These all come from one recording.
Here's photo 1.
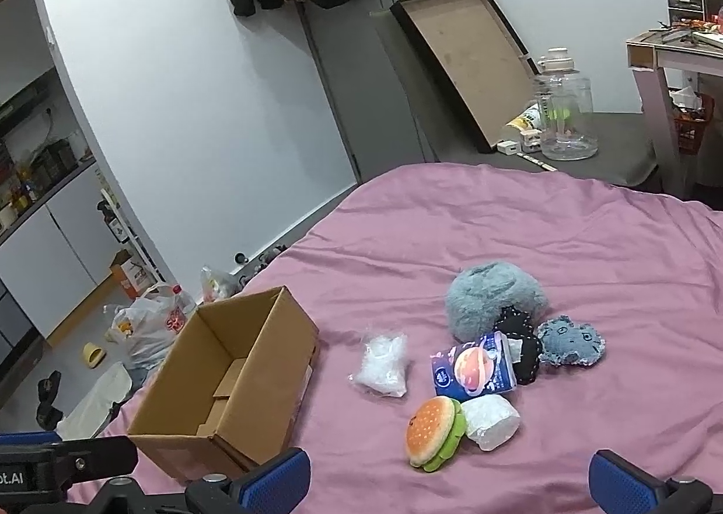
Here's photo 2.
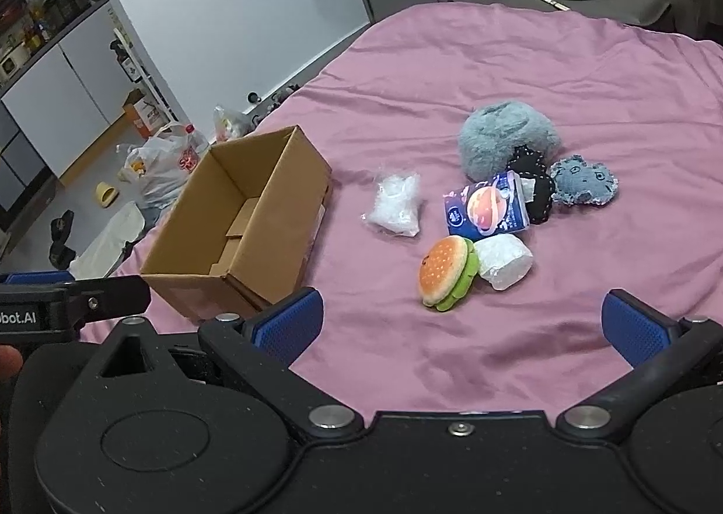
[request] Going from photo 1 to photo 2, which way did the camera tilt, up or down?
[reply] Down
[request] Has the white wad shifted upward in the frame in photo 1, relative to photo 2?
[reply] No
